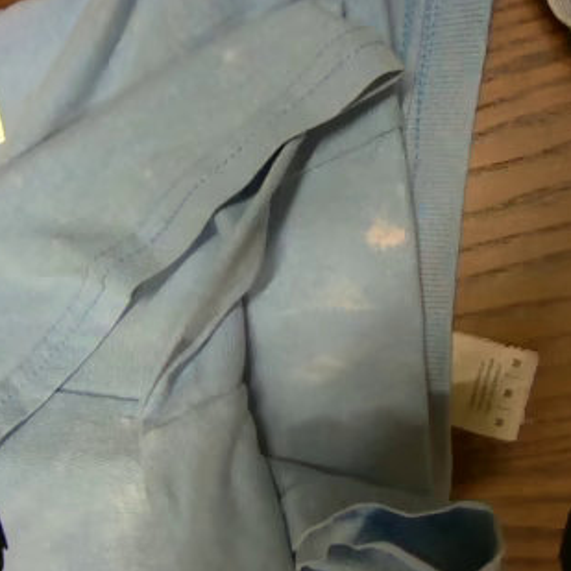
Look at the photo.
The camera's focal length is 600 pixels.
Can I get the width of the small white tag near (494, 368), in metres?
0.021 m

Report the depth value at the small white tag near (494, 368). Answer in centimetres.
16.9 cm

